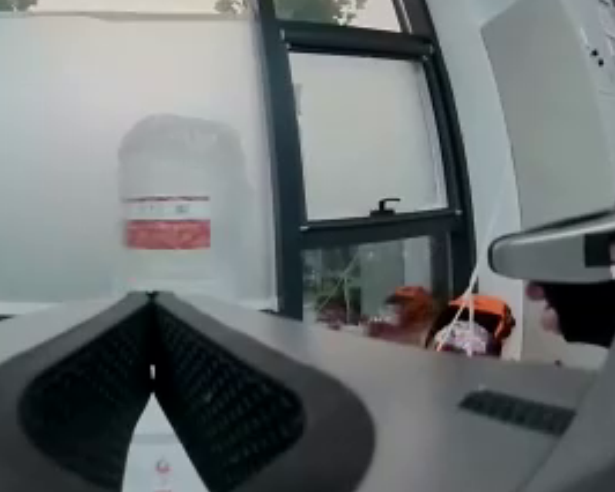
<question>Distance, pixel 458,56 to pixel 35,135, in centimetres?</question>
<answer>~189.9 cm.</answer>
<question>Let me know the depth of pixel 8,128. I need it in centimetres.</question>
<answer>~89.4 cm.</answer>
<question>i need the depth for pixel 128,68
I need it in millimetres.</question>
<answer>~1083 mm.</answer>
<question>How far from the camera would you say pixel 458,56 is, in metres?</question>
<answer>~1.585 m.</answer>
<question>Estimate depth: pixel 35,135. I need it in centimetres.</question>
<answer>~94.9 cm.</answer>
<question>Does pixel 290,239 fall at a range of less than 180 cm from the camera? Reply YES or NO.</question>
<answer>YES.</answer>
